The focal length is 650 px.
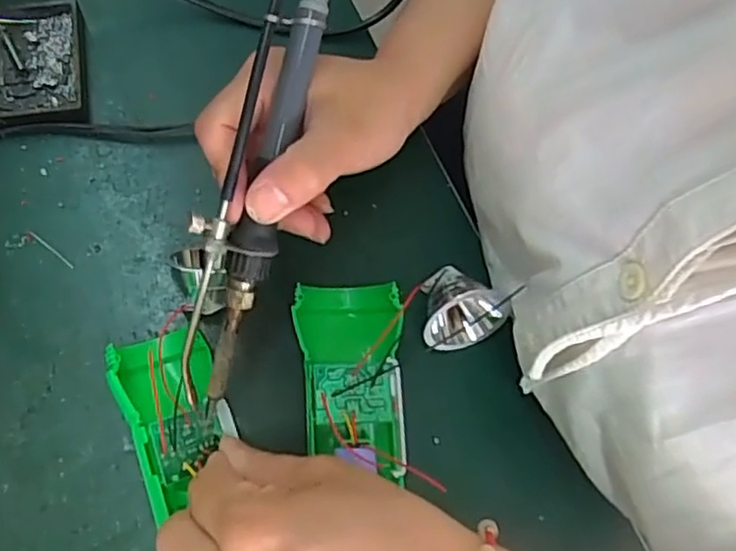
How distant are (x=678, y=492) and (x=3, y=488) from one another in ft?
0.903

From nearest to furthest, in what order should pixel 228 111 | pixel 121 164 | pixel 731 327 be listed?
pixel 731 327 → pixel 228 111 → pixel 121 164

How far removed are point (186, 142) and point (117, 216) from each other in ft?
0.185

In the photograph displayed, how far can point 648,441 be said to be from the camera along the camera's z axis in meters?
0.260

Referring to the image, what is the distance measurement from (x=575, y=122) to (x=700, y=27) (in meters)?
0.049

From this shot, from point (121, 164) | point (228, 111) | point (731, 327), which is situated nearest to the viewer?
point (731, 327)

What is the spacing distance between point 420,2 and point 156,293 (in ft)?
0.683

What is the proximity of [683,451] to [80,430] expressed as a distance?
0.247 m

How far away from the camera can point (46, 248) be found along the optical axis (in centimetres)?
31.5

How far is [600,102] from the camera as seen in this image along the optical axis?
0.799 ft

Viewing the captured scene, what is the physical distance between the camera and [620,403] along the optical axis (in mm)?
264

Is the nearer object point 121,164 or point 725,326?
point 725,326

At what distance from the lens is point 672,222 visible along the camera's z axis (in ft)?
0.738

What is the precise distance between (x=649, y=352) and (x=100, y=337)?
23.7cm

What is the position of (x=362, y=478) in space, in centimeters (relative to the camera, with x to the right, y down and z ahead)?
(-0.4, 7.1, 25.0)

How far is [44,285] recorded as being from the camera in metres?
0.312

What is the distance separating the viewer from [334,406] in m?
0.306

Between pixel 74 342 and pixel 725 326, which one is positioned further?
pixel 74 342

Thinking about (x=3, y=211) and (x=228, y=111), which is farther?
(x=3, y=211)

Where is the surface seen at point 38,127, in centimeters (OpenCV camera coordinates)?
(-17.8, -8.0, 31.9)

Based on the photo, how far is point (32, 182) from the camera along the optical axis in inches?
12.58

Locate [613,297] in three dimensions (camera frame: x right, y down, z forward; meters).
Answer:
(0.084, 0.005, 0.252)

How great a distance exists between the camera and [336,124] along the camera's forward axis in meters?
0.265
